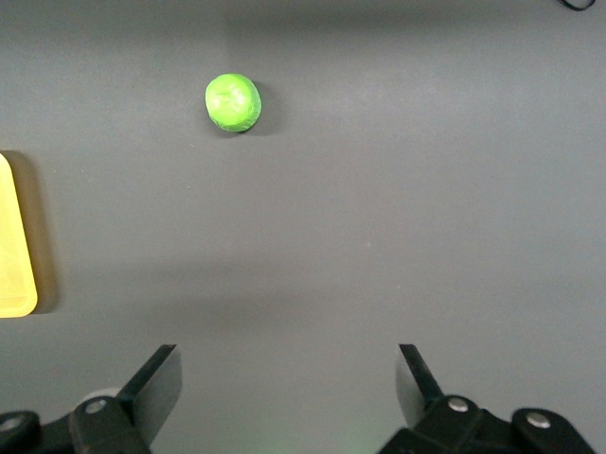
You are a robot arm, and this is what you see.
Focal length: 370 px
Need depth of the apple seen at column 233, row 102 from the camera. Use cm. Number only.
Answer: 46.3
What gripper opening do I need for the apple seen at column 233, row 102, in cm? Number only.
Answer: 7.8
